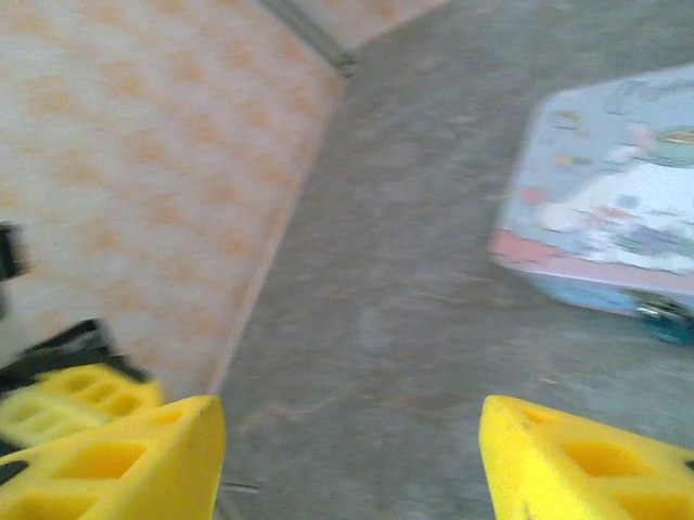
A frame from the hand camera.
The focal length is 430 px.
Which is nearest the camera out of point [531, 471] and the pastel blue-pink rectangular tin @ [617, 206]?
It's point [531, 471].
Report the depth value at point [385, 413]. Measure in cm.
I'd estimate 37.9 cm.
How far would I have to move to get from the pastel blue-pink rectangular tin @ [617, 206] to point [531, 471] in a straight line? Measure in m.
Looks like 0.203 m.
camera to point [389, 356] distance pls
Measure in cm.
Roughly 40.1 cm from the viewpoint.
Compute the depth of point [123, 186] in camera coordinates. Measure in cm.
Close to 61.3 cm.
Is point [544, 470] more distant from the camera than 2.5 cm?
yes
